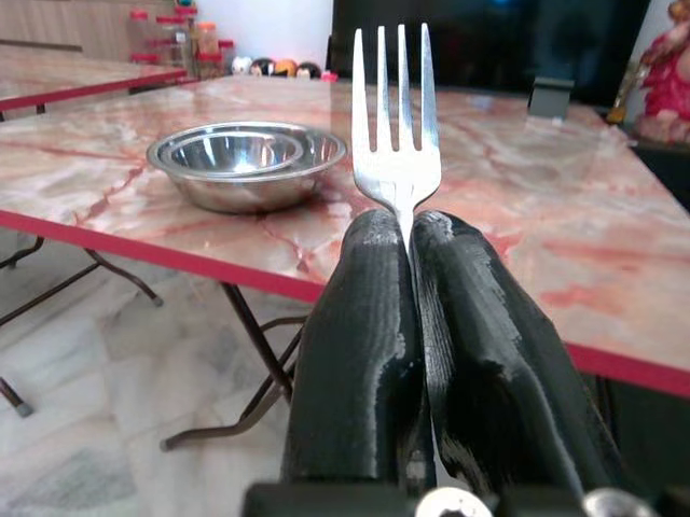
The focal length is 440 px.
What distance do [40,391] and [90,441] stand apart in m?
0.253

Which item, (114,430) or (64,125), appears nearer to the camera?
(64,125)

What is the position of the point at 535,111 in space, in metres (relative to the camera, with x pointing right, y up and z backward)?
(0.350, 0.263, -0.792)

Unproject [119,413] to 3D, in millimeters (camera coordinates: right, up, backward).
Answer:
(-574, -405, -1102)

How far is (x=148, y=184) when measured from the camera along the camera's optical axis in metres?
0.389

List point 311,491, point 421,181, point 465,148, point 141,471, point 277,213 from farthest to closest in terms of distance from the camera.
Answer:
point 141,471
point 465,148
point 277,213
point 421,181
point 311,491

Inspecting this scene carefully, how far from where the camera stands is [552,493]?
0.065 metres

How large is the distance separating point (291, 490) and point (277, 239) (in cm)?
25.5

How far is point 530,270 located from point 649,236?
0.137 meters

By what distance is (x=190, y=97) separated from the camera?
775mm

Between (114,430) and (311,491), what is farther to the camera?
(114,430)

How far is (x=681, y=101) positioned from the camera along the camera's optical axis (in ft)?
4.652

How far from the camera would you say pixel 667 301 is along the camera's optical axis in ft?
0.867

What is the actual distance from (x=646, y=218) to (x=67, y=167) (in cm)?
54.7

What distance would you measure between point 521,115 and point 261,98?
468 mm

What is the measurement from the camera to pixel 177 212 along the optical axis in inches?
13.57

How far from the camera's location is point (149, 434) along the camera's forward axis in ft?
3.435

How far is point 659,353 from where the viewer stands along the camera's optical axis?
0.727 feet

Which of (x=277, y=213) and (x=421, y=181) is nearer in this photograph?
(x=421, y=181)

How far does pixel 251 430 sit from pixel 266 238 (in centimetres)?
90.2

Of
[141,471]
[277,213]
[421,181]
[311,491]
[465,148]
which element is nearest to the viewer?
[311,491]

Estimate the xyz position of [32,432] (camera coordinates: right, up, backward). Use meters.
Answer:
(-0.747, -0.427, -1.038)

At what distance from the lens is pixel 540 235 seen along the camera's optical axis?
1.112 ft
